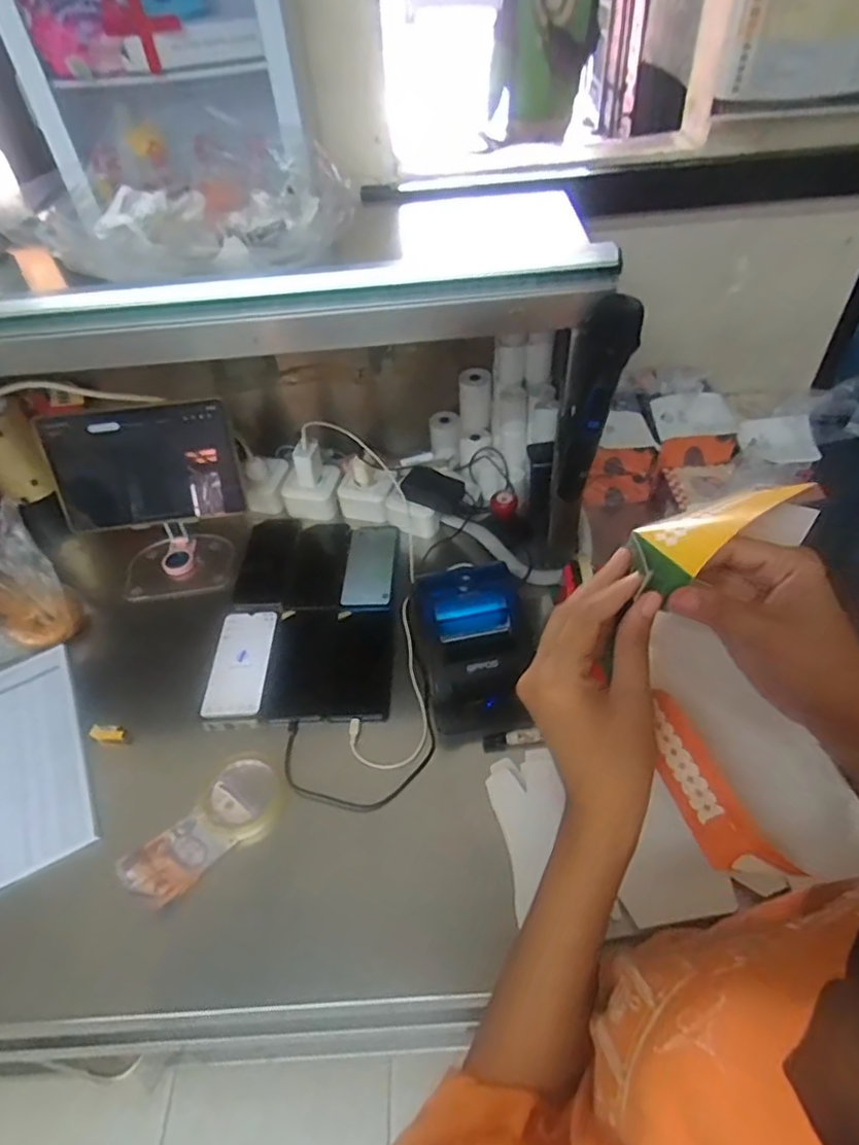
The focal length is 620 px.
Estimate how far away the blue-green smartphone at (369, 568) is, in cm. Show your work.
Edges: (374, 526), (364, 610)
True span parallel to the image plane ~ 12.2 cm
Span in pixels = sqrt((374 - 364)**2 + (610 - 526)**2) = 85 px
Depth = focal length * true span / span in pixels = 620 * 12.2 / 85 = 89.0 cm
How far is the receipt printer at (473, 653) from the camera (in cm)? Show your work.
Edges: (472, 565), (472, 740)
True span parallel to the image plane ~ 20.9 cm
Span in pixels = 740 - 565 = 175 px
Depth = focal length * true span / span in pixels = 620 * 20.9 / 175 = 74.0 cm
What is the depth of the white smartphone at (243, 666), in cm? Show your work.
Edges: (248, 612), (227, 721)
True span parallel to the image plane ~ 14.3 cm
Span in pixels = sqrt((248 - 227)**2 + (721 - 612)**2) = 111 px
Depth = focal length * true span / span in pixels = 620 * 14.3 / 111 = 79.9 cm
